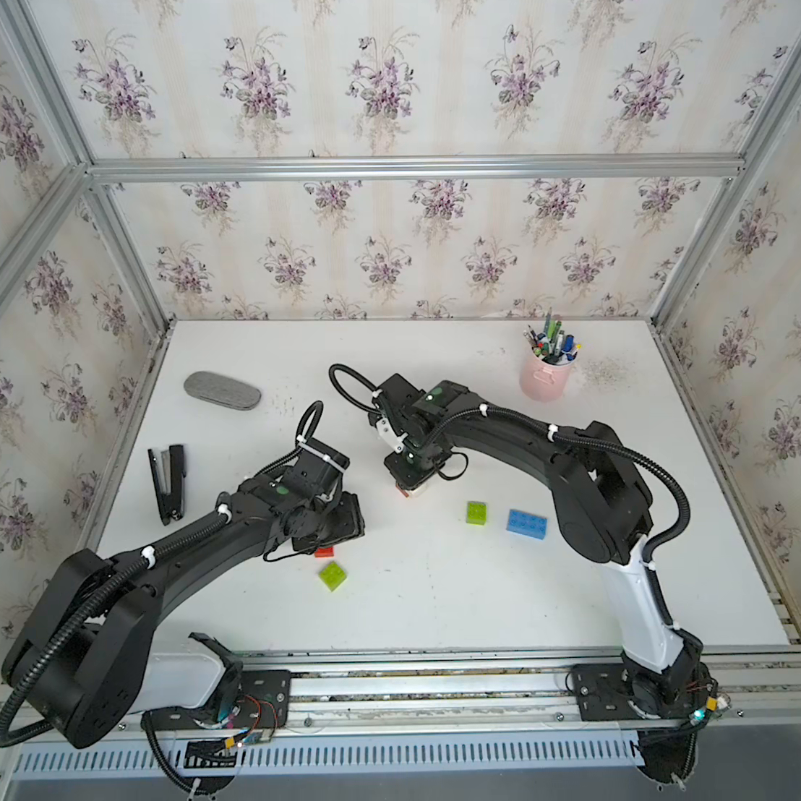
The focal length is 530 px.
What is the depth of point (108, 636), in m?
0.410
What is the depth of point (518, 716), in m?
0.736
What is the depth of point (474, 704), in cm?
74.2
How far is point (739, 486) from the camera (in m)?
1.013
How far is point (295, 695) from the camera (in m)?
0.752
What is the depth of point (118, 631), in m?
0.408
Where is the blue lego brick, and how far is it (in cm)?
(518, 521), 89.7 cm
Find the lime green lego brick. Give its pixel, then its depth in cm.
(332, 575), 84.0 cm
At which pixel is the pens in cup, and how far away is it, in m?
(552, 346), 1.058 m
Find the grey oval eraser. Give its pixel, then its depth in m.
(219, 388), 1.046 m
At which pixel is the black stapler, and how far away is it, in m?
(169, 464), 0.955 m
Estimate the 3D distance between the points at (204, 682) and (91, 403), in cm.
60.1
